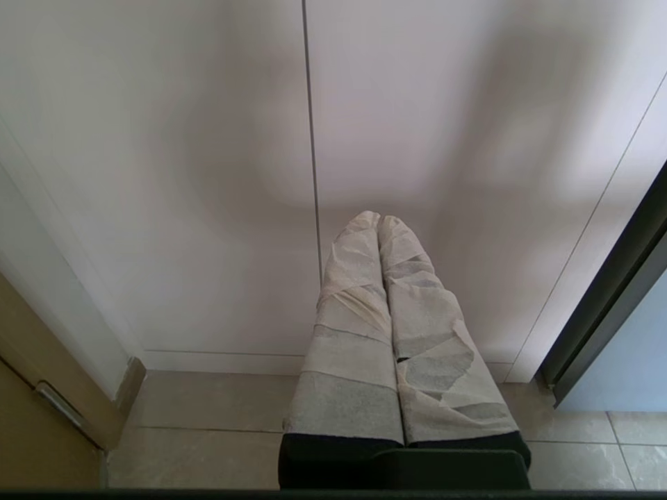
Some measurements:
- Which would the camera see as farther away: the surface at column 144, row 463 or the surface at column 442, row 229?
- the surface at column 144, row 463
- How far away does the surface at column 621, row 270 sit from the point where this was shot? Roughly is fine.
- 33 in
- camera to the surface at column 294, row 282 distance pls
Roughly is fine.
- 37 in
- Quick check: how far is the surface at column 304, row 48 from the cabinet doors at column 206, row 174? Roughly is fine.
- 10 in
